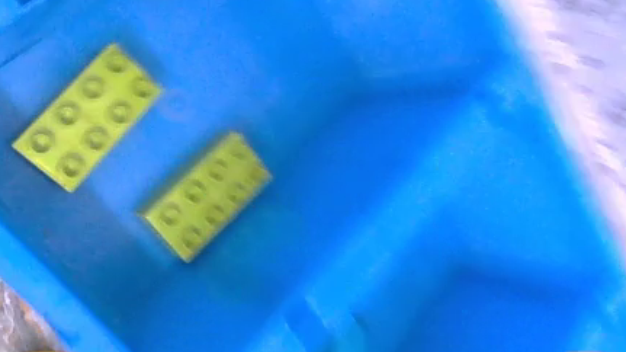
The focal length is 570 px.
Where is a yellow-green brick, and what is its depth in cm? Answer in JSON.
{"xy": [106, 98], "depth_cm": 25.9}
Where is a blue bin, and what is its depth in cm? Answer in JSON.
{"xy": [355, 351], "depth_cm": 33.1}
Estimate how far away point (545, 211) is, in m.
0.33
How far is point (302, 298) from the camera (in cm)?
21.3
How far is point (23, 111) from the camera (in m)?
0.26
